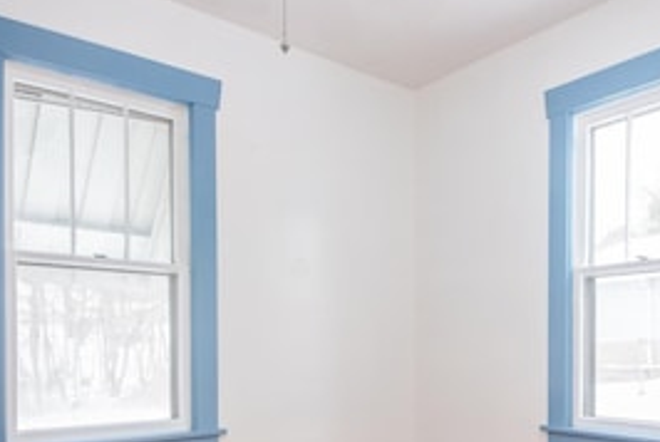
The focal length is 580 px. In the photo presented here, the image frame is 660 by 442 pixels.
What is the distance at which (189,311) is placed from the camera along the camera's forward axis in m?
2.86

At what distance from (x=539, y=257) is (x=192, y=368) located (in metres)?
1.77

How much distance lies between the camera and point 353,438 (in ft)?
10.4

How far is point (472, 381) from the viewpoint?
3.08m

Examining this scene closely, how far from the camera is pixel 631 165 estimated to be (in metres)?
2.58

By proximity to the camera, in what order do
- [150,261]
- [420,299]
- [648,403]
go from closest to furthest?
[648,403] → [150,261] → [420,299]

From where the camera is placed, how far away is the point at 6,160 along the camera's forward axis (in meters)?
2.59

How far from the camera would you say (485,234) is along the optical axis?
10.3 ft

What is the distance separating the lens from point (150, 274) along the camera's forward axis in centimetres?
286

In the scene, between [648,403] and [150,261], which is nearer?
[648,403]

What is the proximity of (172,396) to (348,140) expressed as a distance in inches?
65.6

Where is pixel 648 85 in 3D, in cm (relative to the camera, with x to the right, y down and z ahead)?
(141, -58, 247)

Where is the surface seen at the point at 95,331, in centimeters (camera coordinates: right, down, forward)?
(-99, 52, 273)

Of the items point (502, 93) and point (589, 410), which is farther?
point (502, 93)

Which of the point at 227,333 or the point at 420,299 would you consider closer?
the point at 227,333

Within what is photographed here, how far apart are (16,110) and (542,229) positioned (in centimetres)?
235

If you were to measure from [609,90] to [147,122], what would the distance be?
2.13 meters

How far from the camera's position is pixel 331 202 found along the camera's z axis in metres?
3.34

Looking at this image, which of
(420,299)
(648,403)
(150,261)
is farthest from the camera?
(420,299)

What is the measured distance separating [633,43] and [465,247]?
1304 mm

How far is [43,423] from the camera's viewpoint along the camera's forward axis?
2.54m

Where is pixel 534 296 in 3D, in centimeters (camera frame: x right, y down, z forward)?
(106, 39, 282)

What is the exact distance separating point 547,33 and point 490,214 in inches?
37.1
